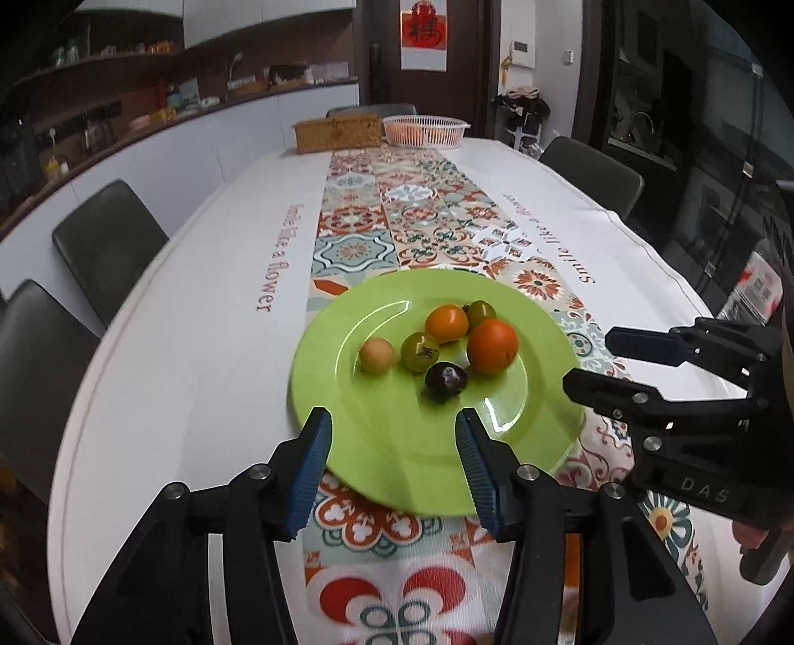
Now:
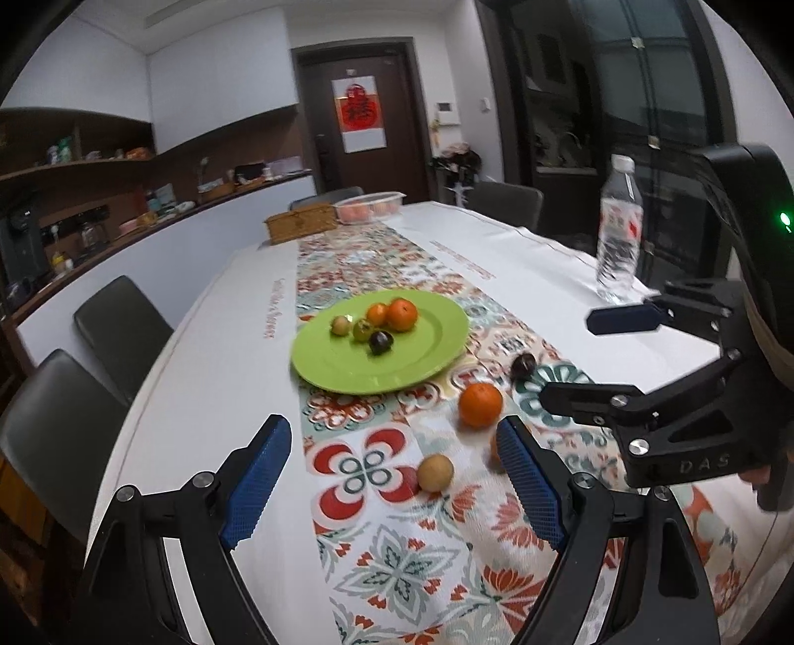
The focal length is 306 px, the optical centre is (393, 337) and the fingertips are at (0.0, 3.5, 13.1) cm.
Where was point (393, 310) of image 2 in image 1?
[478, 331]
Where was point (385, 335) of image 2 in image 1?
[456, 372]
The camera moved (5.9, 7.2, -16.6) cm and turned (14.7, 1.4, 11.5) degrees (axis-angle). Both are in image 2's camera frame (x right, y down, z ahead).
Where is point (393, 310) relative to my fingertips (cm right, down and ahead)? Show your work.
Match in image 1: (478, 331)
Lens distortion: small
Corrected for the turn = (478, 331) rotated by (-14.7, -1.4, -11.5) degrees = (477, 393)
Disparity in x = 477 - 393 = 84 px
Pixels from centre = 477 - 393 = 84 px
Depth = (focal length * move right - pixels from centre * move ahead) / disparity = (306 * 5.9 - 84 * (-16.6)) / 84 = (1805.4 - (-1394.4)) / 84 = 3199.8 / 84 = 38.1 cm
Right of the camera = (x - centre x) * depth / focal length = (393 - 393) * 38.1 / 306 = 0.0 cm
Down from the camera = (y - centre y) * depth / focal length = (310 - 337) * 38.1 / 306 = -3.4 cm
Offset = (right, down, depth) - fingertips = (0.0, -3.4, 38.1) - (0.0, 3.5, 13.1) = (0.0, -6.9, 25.0) cm
Between the fingers? no
